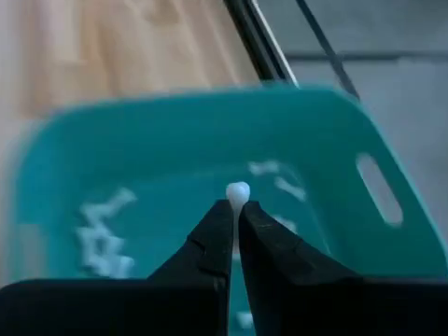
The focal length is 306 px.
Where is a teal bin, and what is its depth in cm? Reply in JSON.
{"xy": [195, 140], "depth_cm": 20.2}
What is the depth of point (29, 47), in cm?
25.2
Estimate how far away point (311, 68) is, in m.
1.610
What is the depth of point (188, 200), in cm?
22.0
